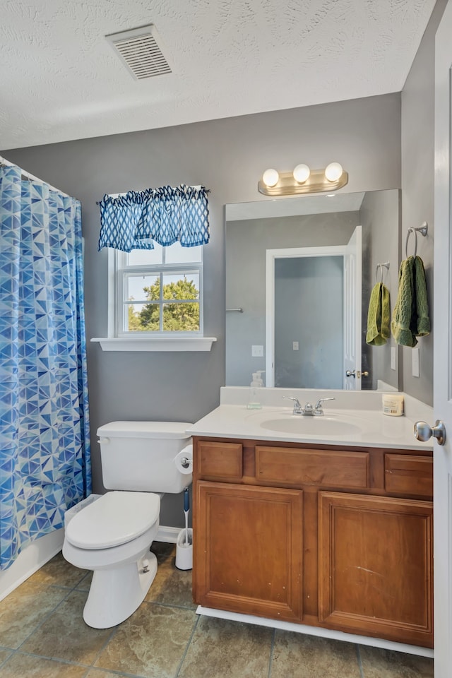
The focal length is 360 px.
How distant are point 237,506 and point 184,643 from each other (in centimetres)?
58

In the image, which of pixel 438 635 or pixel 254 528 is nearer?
pixel 438 635

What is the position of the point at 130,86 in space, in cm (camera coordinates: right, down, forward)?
(-48, -126, 180)

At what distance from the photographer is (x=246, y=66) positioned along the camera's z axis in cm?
167

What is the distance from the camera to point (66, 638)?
58.4 inches

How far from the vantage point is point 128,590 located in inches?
63.8

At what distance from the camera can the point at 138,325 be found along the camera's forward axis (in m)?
2.29

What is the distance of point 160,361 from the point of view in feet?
7.11

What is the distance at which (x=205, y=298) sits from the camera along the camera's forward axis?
2111 millimetres

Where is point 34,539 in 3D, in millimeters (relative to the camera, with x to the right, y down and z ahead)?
(-998, 1042, 1875)

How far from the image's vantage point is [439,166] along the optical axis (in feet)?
3.37

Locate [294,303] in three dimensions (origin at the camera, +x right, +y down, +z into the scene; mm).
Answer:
(374, -194, 1954)

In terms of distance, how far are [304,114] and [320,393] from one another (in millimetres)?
1516

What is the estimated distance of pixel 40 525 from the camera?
1.90 metres

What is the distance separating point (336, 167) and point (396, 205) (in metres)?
0.36

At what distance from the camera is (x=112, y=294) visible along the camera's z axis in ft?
7.48

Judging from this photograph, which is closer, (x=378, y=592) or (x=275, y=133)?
(x=378, y=592)

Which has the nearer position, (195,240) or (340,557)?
(340,557)

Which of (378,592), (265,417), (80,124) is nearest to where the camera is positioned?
(378,592)

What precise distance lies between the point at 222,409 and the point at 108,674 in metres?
1.14

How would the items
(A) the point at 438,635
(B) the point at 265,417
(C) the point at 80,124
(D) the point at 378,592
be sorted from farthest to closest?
(C) the point at 80,124
(B) the point at 265,417
(D) the point at 378,592
(A) the point at 438,635

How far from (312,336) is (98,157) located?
1724 mm

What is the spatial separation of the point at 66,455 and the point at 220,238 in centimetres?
152
